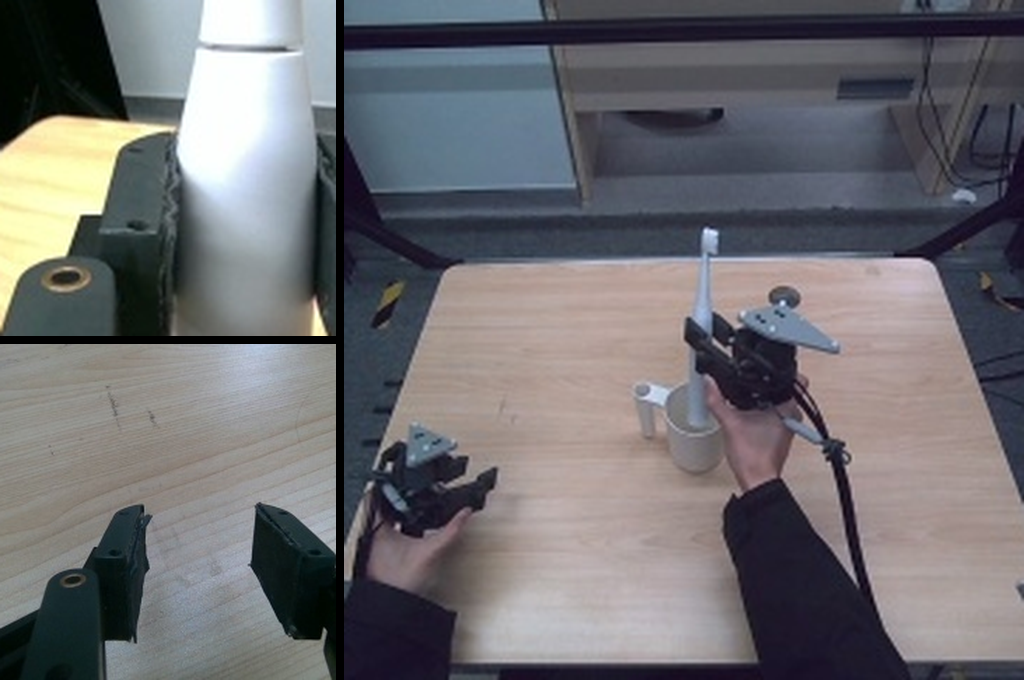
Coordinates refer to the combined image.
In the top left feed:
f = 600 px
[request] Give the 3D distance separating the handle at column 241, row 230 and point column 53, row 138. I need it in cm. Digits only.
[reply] 50.6
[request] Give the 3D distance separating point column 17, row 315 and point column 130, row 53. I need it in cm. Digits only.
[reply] 157.9
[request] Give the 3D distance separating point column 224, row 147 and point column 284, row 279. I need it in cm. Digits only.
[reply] 2.3
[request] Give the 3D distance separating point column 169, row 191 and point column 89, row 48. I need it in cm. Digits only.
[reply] 141.7
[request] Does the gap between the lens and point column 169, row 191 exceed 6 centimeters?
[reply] yes
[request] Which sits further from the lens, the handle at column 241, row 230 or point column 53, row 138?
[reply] point column 53, row 138
